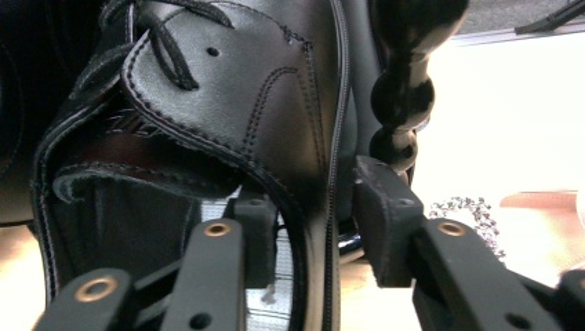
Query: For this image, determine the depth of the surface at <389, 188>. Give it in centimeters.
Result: I'd say 8.1 cm.
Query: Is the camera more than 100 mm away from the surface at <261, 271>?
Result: No.
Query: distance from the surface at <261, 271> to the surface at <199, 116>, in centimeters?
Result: Best guess: 5.0 cm.
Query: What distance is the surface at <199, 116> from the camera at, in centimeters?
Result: That's 9.3 cm.
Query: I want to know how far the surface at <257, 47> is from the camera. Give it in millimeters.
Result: Looks like 98 mm.
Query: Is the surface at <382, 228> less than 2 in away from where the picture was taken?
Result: No.
